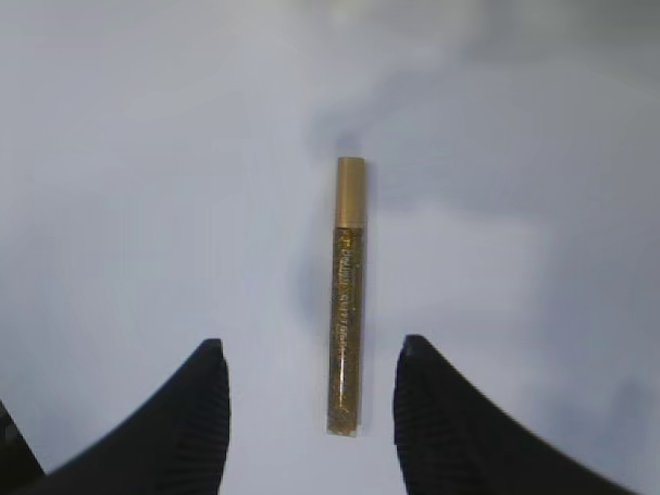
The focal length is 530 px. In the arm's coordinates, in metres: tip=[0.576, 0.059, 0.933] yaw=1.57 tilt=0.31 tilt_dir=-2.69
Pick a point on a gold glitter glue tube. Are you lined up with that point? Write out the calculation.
Gold glitter glue tube: at (349, 231)
Where the gripper would land: (342, 256)
Gap right in the picture: about 0.004 m
Gap up in the picture: about 0.012 m
Picture right, in the arm's axes = (cos(yaw), sin(yaw)) = (cos(1.57), sin(1.57)) = (0.001, 1.000)
Picture up, in the arm's axes = (-sin(yaw), cos(yaw)) = (-1.000, 0.001)
Move = gap right * picture right + gap up * picture up = 0.004 * (0.001, 1.000) + 0.012 * (-1.000, 0.001) = (-0.012, 0.004) m
Target = tip + move = (0.576, 0.059) + (-0.012, 0.004) = (0.564, 0.063) m
Distance to move = sqrt((-0.012)^2 + 0.004^2) = 0.013 m
Lined up (within 0.02 m)? 0.013 < 0.02, so yes
